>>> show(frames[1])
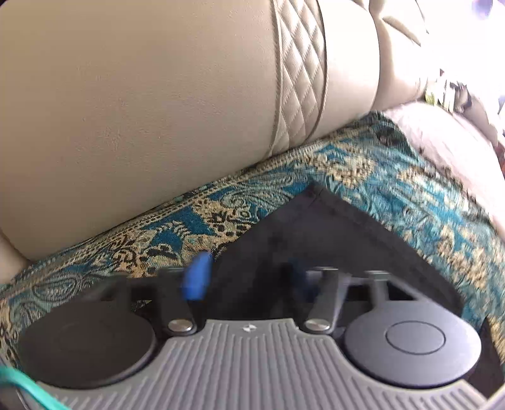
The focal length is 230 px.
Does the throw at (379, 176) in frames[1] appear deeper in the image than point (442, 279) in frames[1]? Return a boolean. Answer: True
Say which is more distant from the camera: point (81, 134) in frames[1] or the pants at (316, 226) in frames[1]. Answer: The pants at (316, 226) in frames[1].
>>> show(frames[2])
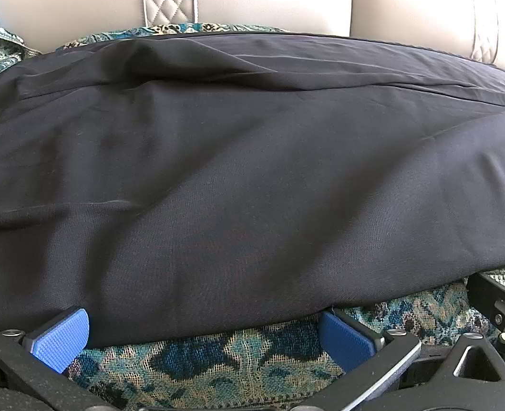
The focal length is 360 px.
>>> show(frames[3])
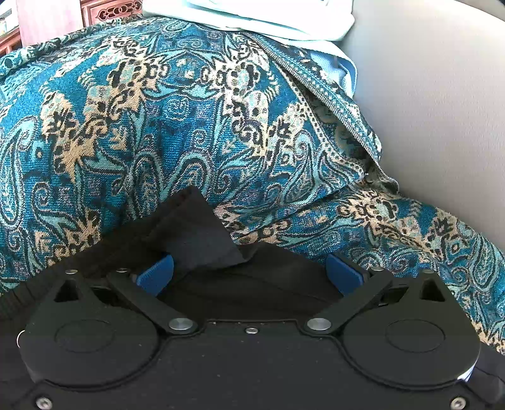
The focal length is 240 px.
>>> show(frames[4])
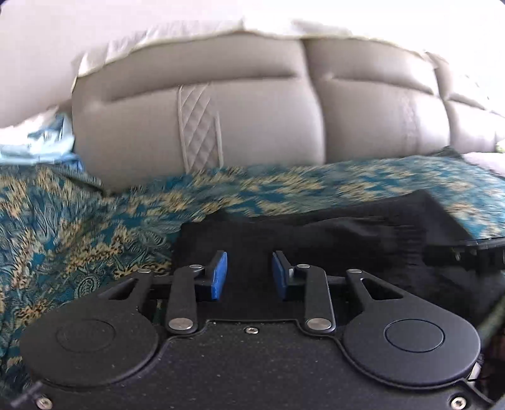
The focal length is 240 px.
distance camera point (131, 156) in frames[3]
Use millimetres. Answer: 132 mm.
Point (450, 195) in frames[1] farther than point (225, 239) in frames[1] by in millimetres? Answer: 94 mm.
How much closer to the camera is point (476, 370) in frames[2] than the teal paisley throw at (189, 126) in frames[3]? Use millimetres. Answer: 70 mm.
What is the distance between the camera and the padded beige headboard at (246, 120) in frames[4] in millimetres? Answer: 551 mm.
